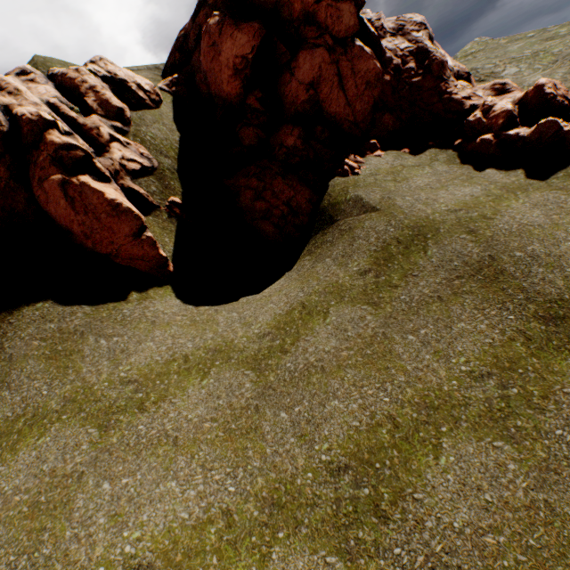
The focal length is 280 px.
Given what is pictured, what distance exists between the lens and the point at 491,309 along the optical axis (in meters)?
5.79

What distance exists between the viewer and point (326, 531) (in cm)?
414

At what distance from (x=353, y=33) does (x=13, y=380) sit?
14.3 meters

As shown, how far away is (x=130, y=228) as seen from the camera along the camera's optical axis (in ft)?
25.9

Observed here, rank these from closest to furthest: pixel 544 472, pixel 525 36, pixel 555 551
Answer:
1. pixel 555 551
2. pixel 544 472
3. pixel 525 36

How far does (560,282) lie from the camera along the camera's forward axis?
560 centimetres

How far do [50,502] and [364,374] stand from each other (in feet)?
18.5

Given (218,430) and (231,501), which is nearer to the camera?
(231,501)

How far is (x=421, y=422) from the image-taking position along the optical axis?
4809mm

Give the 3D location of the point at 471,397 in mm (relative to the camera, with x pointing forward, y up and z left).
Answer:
(4922, -1946, -3222)

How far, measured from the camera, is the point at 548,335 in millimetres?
5234

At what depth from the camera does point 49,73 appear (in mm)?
9844

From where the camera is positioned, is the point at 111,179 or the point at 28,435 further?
the point at 111,179

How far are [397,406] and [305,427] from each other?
66.7 inches

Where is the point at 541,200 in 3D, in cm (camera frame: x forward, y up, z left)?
(728, 215, -654)

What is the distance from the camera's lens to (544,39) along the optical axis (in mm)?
36469

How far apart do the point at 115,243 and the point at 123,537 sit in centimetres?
666

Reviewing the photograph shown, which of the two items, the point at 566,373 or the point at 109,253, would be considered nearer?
the point at 566,373

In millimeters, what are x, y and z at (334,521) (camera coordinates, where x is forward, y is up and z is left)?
(4203, -3487, -729)

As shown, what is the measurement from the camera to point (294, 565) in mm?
3920

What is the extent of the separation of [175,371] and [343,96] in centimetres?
1100

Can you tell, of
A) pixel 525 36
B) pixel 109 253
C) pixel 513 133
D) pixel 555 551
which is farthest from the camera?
pixel 525 36

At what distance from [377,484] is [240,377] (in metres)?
3.11
